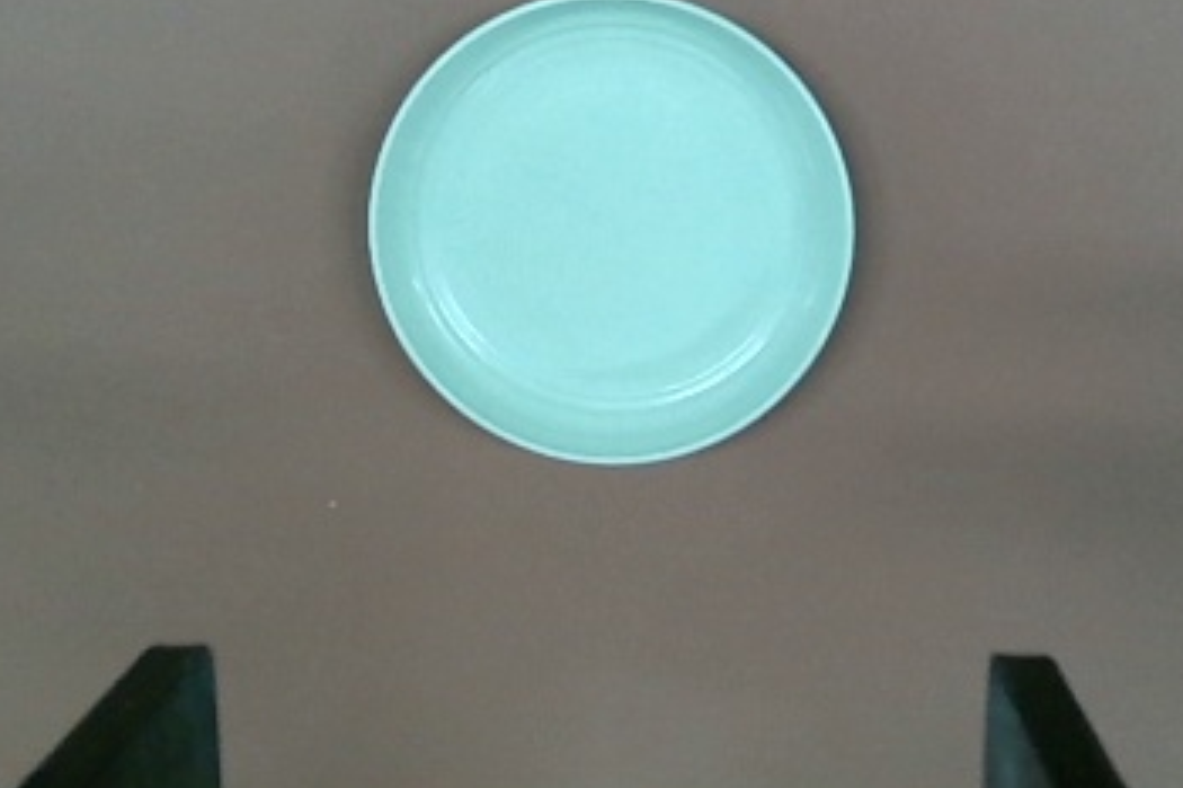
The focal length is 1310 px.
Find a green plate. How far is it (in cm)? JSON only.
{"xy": [613, 231], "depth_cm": 55.7}
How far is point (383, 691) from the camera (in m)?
0.606
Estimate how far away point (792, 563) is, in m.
0.590
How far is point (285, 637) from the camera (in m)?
0.601
